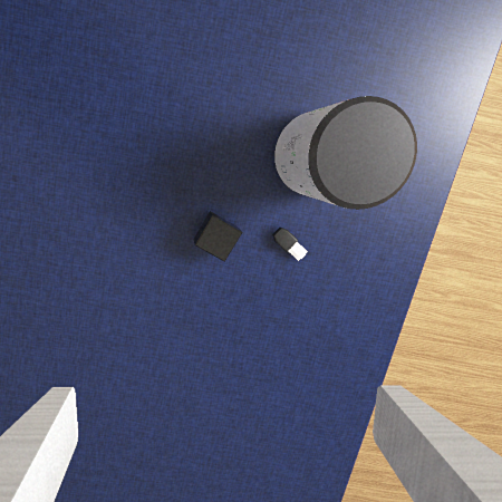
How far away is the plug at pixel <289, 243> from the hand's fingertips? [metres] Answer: 0.294 metres
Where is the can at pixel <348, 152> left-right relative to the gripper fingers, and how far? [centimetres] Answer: Right by 9.5 centimetres
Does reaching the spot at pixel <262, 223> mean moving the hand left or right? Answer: Right
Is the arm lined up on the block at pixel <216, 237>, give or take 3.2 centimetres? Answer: Yes
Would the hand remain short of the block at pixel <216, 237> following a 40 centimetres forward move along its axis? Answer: No
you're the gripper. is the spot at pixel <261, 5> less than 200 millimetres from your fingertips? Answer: No
